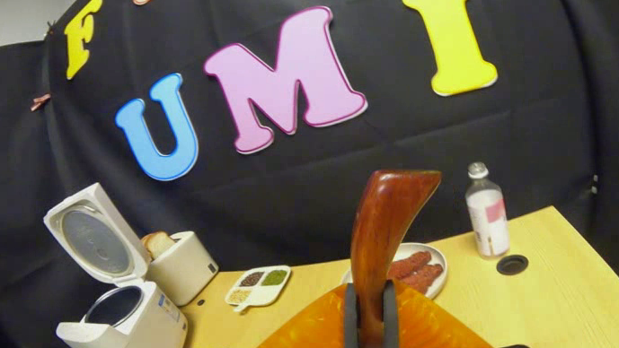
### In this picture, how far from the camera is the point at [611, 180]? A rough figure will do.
About 0.42 m from the camera.

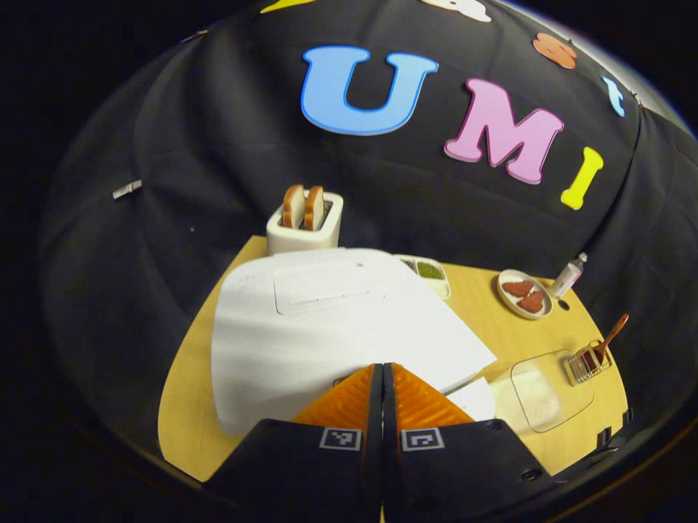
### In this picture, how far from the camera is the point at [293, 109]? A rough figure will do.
About 0.43 m from the camera.

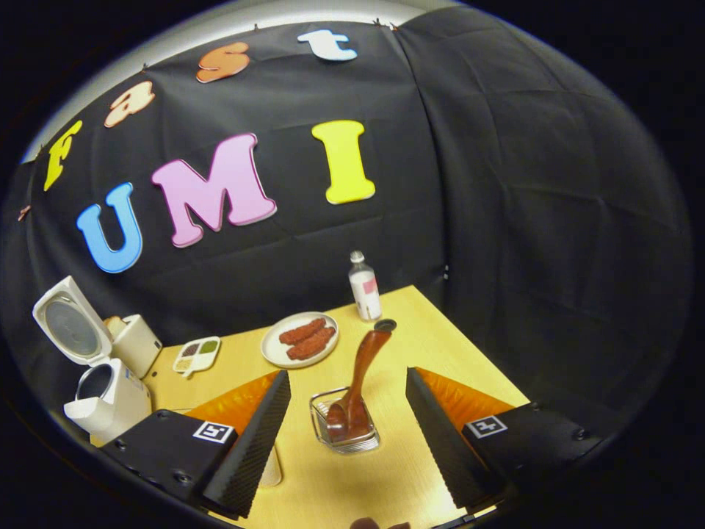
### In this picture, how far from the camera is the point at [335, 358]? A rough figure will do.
About 0.46 m from the camera.

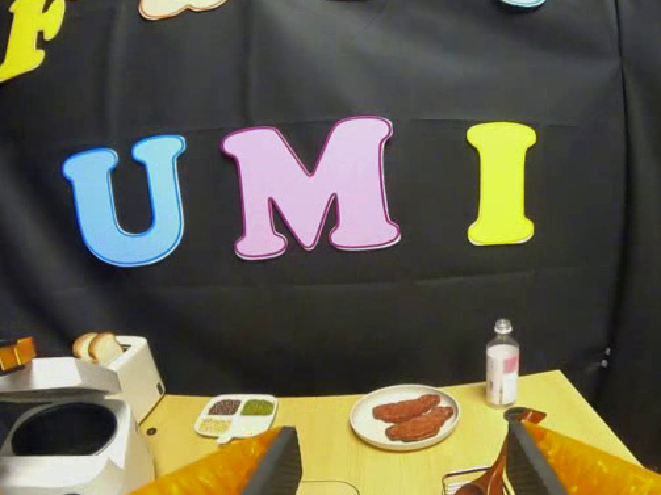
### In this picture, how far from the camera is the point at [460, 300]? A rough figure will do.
About 0.91 m from the camera.

